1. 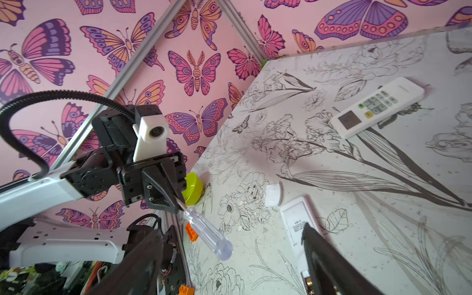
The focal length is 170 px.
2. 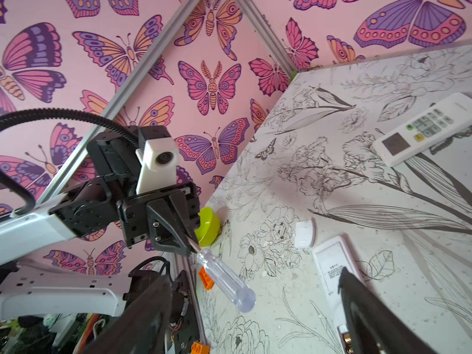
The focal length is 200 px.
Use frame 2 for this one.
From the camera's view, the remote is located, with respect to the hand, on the right.
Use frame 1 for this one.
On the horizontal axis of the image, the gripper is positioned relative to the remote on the left.
